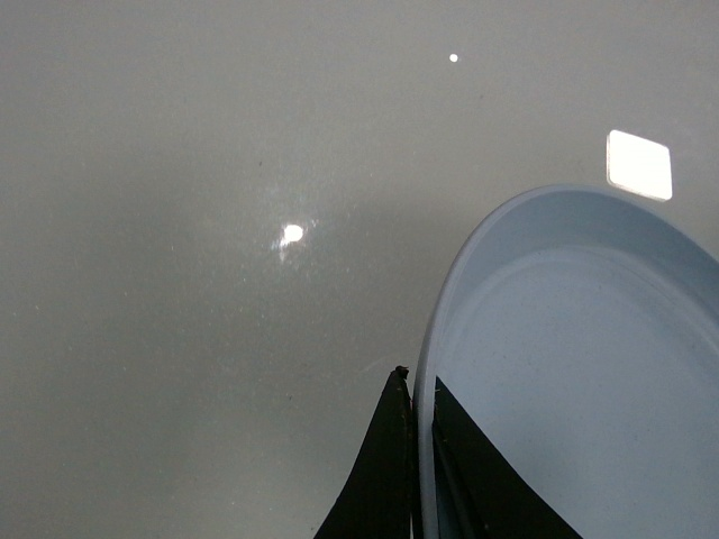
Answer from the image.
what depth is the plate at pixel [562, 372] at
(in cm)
About 14 cm from the camera.

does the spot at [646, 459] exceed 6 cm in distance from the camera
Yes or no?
yes

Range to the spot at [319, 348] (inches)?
Approximately 10 in.

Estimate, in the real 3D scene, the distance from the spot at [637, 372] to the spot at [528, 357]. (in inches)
It comes to 2 in.

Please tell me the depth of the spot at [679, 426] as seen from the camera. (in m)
0.16 m or so.

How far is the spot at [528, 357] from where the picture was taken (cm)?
Its depth is about 14 cm.

